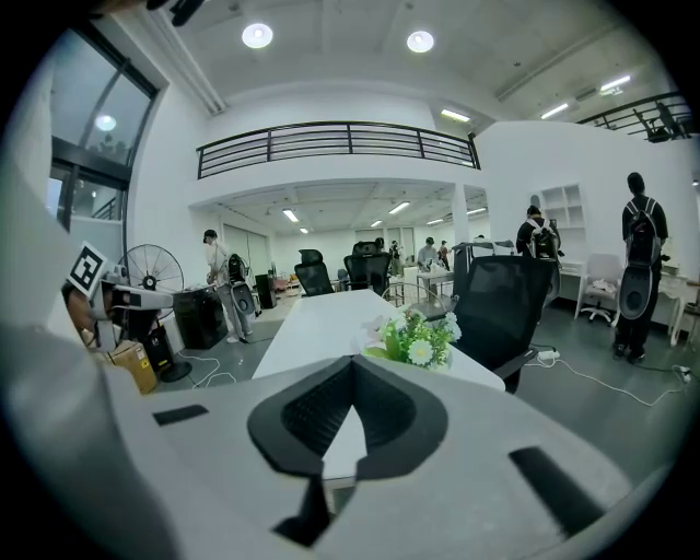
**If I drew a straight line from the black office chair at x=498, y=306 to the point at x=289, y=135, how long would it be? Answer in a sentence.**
It's about 3.85 meters.

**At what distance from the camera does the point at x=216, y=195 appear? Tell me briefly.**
About 2.31 meters from the camera.

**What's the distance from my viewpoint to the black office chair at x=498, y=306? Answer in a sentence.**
I'd estimate 0.61 meters.

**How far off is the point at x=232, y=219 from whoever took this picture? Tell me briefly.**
Around 3.96 meters.

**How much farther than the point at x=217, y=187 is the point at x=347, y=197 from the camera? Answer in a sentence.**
The point at x=347, y=197 is 1.62 meters farther back.

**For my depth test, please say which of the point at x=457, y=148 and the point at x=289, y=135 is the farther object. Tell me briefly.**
Looks like the point at x=457, y=148.

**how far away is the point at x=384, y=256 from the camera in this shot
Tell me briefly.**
1.77 meters from the camera.

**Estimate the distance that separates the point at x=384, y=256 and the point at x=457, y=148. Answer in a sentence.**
I'd say 3.73 meters.

